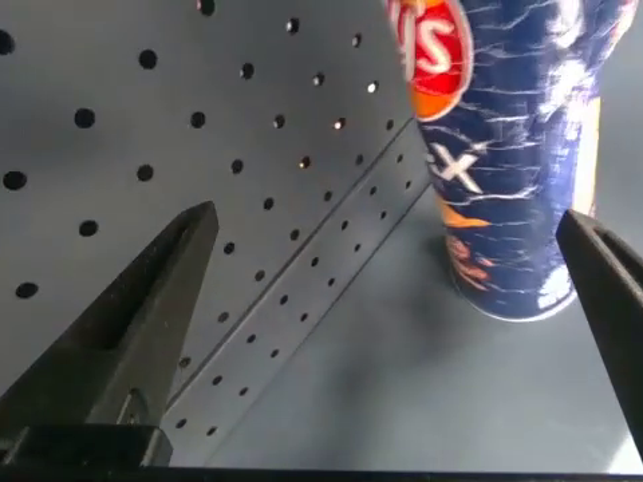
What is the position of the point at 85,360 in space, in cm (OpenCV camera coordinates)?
(-4.1, 2.1, 7.9)

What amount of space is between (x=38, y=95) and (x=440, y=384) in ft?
0.626

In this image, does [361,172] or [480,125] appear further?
[361,172]

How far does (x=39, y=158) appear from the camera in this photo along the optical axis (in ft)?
0.407

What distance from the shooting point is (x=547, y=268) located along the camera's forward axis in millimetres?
183

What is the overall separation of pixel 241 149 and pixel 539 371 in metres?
0.164

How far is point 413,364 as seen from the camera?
0.217 metres

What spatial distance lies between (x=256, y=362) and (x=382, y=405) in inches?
2.65

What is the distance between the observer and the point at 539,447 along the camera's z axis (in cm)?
17.7

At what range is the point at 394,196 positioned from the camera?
0.820 feet

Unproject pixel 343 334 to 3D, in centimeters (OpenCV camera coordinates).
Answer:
(1.2, 5.1, 24.0)

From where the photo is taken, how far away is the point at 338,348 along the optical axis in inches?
9.32

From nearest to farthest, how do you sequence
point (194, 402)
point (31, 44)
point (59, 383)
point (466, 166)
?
point (59, 383) < point (31, 44) < point (466, 166) < point (194, 402)

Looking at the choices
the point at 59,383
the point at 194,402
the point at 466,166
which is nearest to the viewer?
the point at 59,383

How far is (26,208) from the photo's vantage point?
0.127 meters

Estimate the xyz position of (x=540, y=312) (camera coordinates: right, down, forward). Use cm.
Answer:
(10.6, 3.5, 20.5)

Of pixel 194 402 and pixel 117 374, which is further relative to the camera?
pixel 194 402

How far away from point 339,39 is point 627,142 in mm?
189

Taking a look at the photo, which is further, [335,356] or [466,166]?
[335,356]

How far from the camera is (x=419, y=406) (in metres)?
0.205

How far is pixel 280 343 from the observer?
0.767 feet

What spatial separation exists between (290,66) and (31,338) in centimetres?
12.7

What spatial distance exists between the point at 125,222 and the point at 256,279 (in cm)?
7.0
